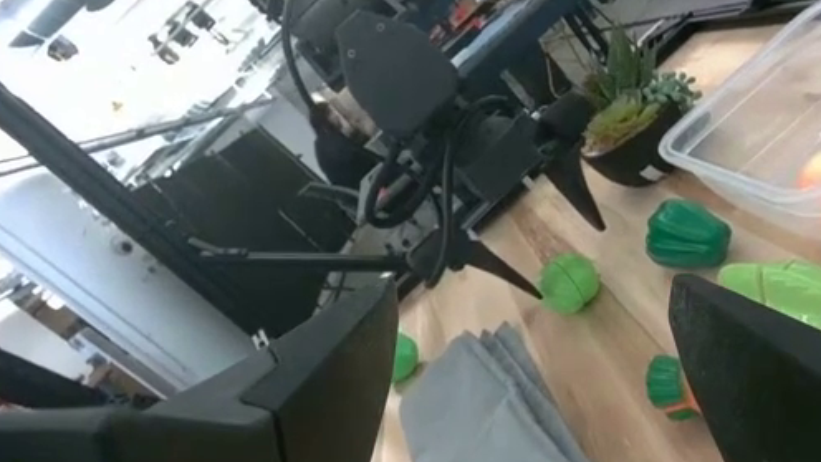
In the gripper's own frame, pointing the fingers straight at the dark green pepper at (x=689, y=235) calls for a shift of 12.4 cm to the right and 9.0 cm down.
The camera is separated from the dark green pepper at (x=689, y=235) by 35.5 cm.
